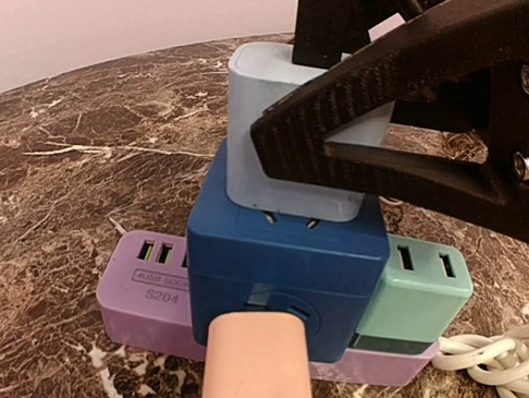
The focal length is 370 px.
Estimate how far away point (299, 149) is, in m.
0.08
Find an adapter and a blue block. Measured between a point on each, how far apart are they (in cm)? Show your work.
Adapter: at (145, 322), depth ≈ 14.9 cm
Blue block: at (251, 260), depth ≈ 10.7 cm
Gap in the image plane ≈ 5.2 cm
Depth gap = 14.9 - 10.7 = 4.2 cm
Total distance = √(gap in the image plane² + depth gap²) = √(5.2² + 4.2²) = 6.7 cm
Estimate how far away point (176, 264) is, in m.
0.17
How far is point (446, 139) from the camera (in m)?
0.39
